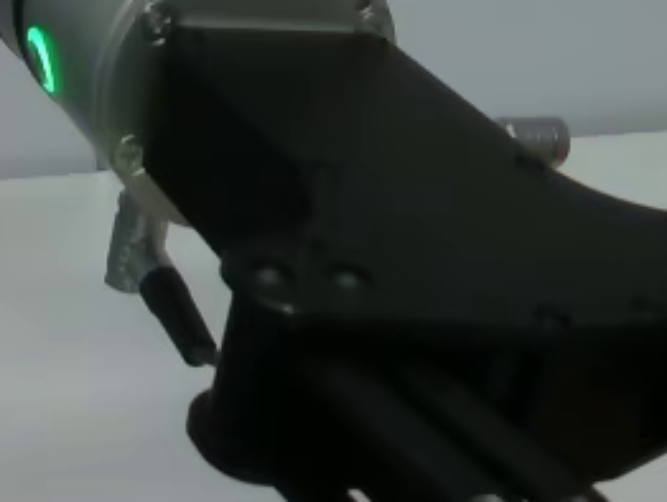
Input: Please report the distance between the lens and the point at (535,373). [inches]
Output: 7.3in
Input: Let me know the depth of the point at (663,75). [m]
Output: 0.811m
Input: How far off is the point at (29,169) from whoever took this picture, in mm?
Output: 761mm
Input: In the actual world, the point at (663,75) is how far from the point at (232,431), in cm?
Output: 66.2cm
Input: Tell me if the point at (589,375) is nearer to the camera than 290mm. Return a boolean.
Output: True
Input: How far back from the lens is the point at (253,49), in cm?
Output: 24.8cm
